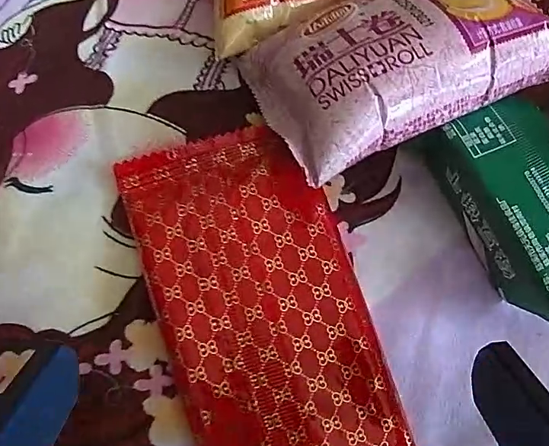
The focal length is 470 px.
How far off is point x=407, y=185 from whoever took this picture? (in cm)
14.9 cm.
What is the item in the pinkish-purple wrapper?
It is a packaged Daliyuan Swiss roll.
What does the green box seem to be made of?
Thin cardboard
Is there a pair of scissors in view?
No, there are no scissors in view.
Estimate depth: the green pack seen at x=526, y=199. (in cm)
That's 12.3 cm.
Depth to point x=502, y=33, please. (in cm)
Close to 11.3 cm.
